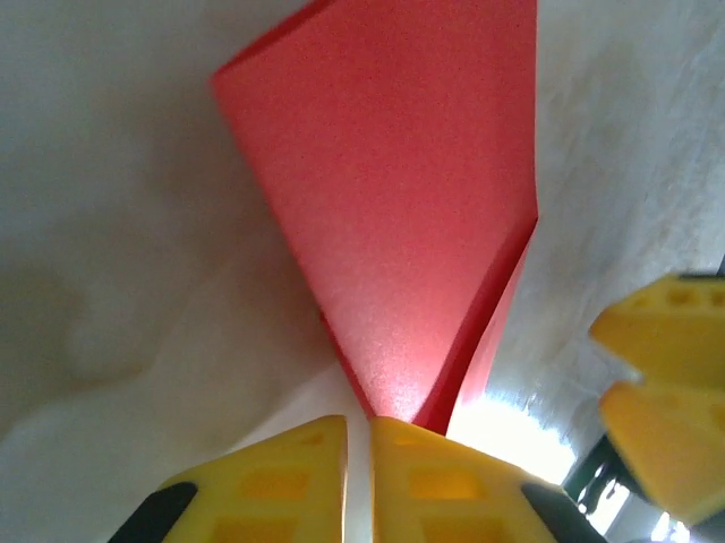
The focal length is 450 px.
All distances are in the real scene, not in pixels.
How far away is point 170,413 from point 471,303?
0.303 feet

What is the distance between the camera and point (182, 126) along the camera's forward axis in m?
0.065

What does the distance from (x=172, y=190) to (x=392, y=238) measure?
51 millimetres

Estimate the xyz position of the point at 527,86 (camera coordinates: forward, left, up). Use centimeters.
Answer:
(12.1, -4.7, 5.1)

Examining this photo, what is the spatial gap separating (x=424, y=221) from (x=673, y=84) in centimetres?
17.2

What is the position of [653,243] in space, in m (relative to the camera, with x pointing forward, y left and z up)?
(0.269, -0.181, 0.019)

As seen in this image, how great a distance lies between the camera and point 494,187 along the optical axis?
0.413 ft

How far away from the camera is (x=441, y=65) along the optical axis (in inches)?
3.76

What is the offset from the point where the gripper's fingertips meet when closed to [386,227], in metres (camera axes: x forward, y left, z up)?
(0.008, -0.006, 0.045)

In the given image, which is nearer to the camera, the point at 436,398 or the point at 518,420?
the point at 436,398

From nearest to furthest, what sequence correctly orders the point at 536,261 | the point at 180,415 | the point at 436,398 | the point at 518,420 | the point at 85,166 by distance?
the point at 85,166
the point at 180,415
the point at 436,398
the point at 536,261
the point at 518,420

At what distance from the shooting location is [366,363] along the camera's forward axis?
0.370 feet

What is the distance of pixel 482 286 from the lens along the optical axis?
140mm

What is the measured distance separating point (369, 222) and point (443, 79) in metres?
0.036

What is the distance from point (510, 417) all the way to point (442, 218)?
0.127m

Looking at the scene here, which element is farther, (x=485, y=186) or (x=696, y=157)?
(x=696, y=157)

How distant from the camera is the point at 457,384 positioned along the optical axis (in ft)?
0.491

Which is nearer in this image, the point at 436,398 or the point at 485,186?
the point at 485,186

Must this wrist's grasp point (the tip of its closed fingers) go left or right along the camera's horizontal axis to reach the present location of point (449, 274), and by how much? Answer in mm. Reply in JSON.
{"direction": "right", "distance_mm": 25}

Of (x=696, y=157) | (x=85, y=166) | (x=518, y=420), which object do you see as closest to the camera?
(x=85, y=166)

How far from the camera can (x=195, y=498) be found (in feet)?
0.198

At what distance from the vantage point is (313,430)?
0.082 m

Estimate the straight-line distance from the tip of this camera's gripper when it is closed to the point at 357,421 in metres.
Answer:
0.028

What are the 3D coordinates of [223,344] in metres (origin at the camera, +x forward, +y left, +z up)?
(0.083, 0.025, -0.013)

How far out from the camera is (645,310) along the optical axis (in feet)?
0.514

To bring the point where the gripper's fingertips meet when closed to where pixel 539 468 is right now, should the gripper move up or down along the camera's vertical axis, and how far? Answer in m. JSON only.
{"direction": "down", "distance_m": 0.084}

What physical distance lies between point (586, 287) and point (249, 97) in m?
0.194
